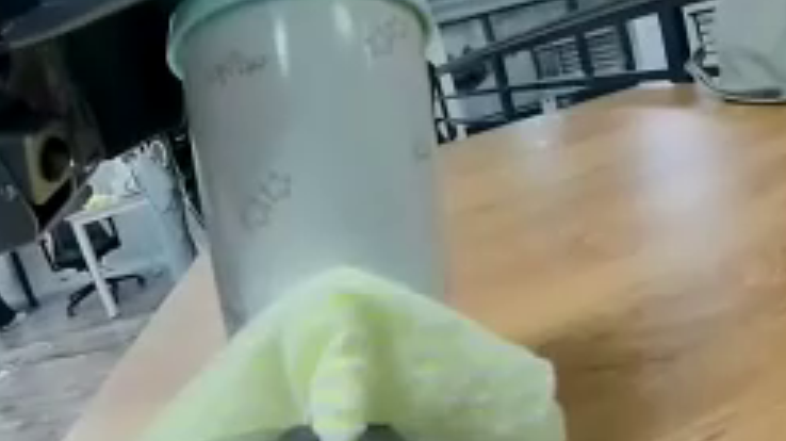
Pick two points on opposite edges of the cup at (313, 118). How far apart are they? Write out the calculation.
Physical size ≈ 7.2 cm
Edge pixels: (193, 139), (430, 98)
Apparent size = √((430 - 193)² + (139 - 98)²) = 241 px
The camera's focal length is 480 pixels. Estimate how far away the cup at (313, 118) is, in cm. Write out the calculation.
Depth = focal length · physical size / apparent size = 480 · 7.2 / 241 = 14.3 cm
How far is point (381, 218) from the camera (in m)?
0.14
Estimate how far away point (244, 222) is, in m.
0.14
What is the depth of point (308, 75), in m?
0.13
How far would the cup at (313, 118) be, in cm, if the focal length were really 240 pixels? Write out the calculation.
Depth = focal length · physical size / apparent size = 240 · 7.2 / 241 = 7.2 cm
